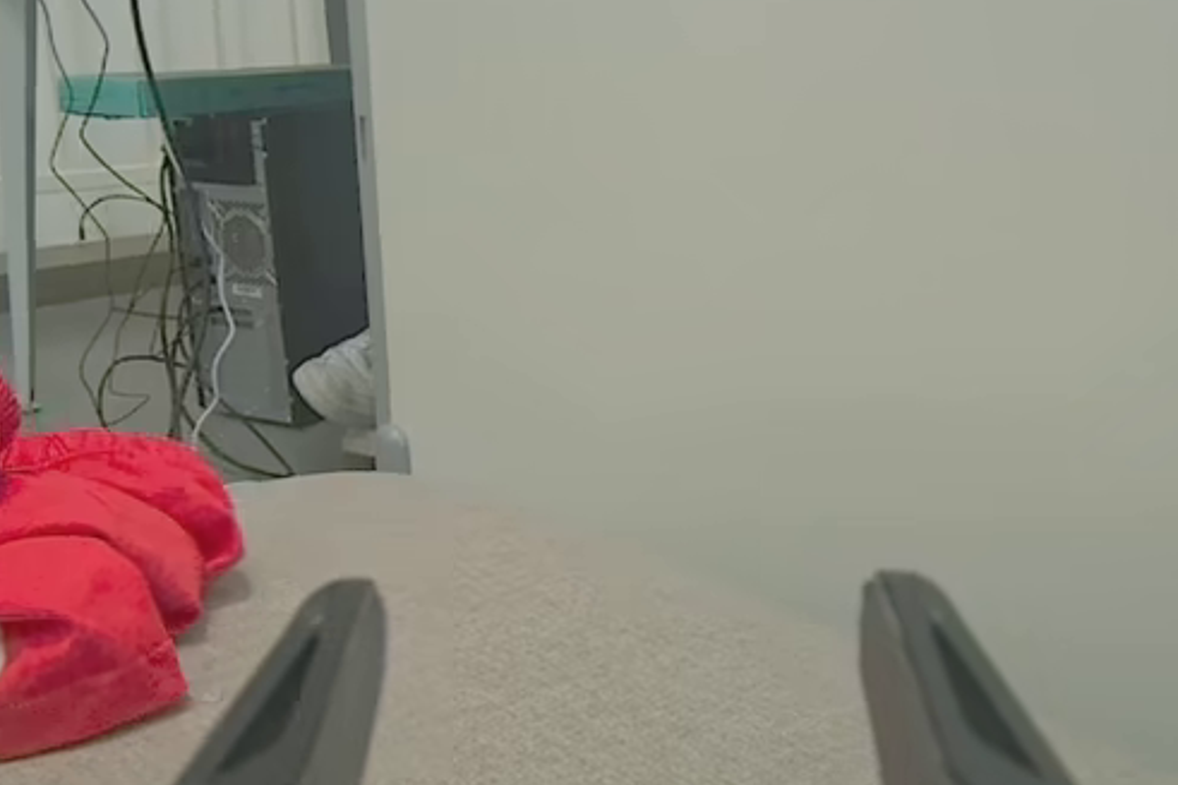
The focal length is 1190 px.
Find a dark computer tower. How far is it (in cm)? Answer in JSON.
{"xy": [260, 128], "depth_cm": 143.4}
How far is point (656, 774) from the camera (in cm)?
34.2
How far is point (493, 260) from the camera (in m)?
0.921
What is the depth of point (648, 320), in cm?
82.2
